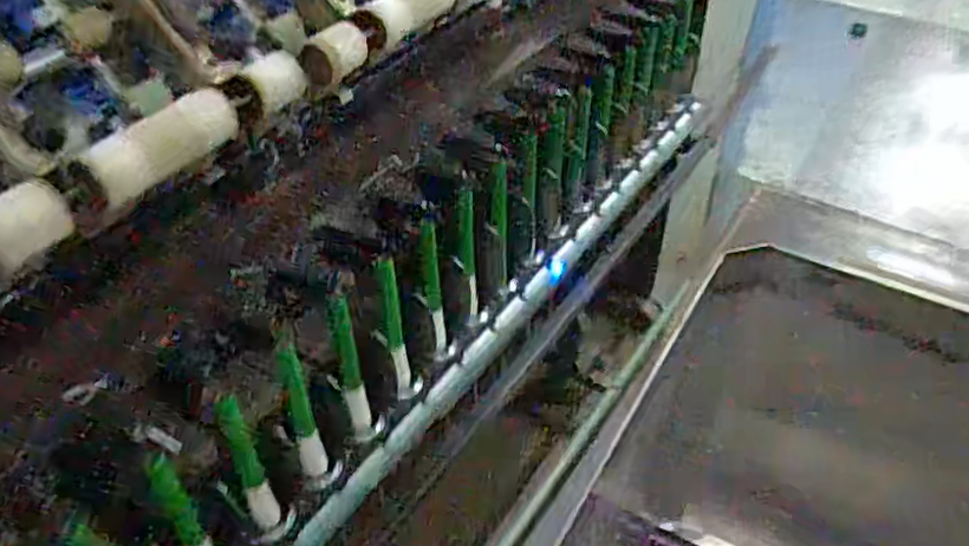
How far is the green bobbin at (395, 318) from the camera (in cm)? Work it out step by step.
Edges: (383, 256), (405, 396)
Physical size ≈ 15.6 cm
Size in the image = √((405 - 383)² + (396 - 256)²) = 142 px
Focal length ≈ 750 px
Depth = focal length × physical size / size in the image = 750 × 15.6 / 142 = 82.4 cm
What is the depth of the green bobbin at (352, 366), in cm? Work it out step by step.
Edges: (334, 294), (365, 438)
Physical size ≈ 15.5 cm
Size in the image = √((365 - 334)² + (438 - 294)²) = 147 px
Depth = focal length × physical size / size in the image = 750 × 15.5 / 147 = 79.1 cm
